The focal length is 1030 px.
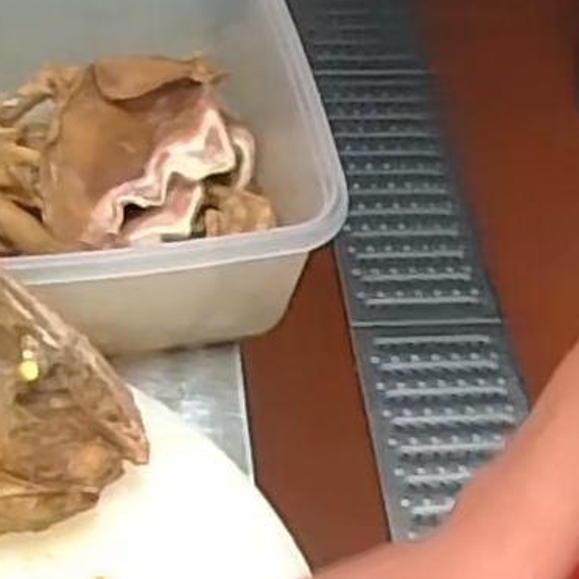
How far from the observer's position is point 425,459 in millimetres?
1536

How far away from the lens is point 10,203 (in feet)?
2.203

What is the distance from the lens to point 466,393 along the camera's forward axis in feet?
5.273

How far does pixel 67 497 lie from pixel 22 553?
4.8 centimetres

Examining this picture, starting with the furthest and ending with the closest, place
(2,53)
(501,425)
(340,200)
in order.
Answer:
(501,425) → (2,53) → (340,200)

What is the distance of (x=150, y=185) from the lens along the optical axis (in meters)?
0.676

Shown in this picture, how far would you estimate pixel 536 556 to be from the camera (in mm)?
397

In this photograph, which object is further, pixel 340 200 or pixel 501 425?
pixel 501 425

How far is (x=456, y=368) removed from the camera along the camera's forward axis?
162.9 centimetres

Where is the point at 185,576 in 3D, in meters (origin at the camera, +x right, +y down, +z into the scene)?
(-0.053, 0.144, 0.532)

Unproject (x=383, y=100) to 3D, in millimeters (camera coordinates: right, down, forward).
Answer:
(184, -372, 2009)

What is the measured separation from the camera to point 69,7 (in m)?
0.717

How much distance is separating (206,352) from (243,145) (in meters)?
0.152

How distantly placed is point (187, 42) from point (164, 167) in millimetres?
133

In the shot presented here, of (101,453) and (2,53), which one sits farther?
(2,53)

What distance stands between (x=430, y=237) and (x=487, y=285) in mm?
140

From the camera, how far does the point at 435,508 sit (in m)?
1.492

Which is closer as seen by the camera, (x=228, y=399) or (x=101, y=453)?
(x=101, y=453)

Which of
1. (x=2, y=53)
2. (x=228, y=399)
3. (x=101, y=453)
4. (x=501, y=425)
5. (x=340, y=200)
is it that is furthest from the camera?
(x=501, y=425)

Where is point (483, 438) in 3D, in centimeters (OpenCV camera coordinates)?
(28.1, 21.5, 156.8)

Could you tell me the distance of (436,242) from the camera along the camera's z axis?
1797mm

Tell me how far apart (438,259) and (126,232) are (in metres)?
1.159

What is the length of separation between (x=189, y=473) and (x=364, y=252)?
123.4 centimetres
